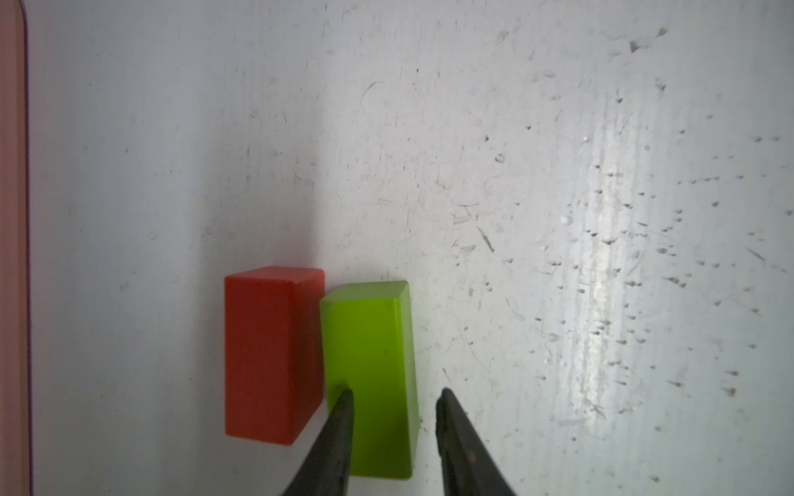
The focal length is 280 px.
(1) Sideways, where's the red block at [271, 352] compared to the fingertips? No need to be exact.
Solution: Left: 5 cm.
